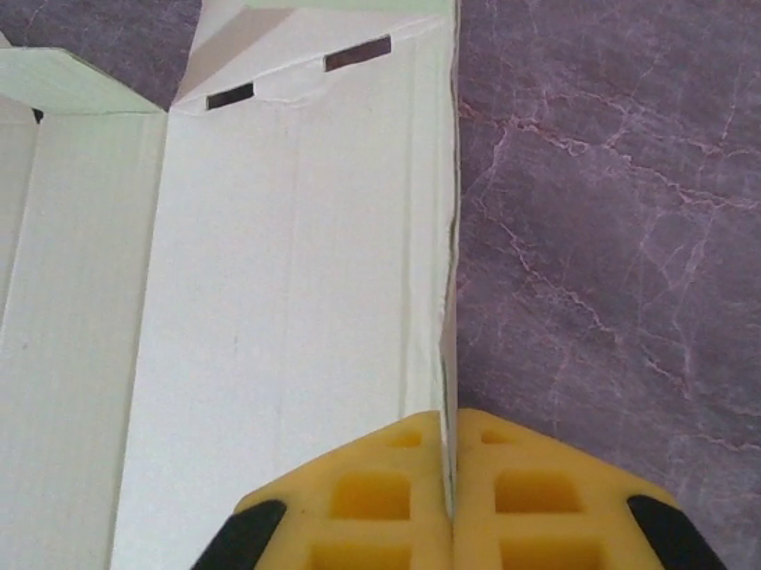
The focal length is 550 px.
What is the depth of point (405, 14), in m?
0.167
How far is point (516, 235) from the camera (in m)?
0.168
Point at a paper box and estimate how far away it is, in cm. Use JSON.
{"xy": [292, 323], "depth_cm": 14.8}
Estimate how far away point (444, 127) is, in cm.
16.6
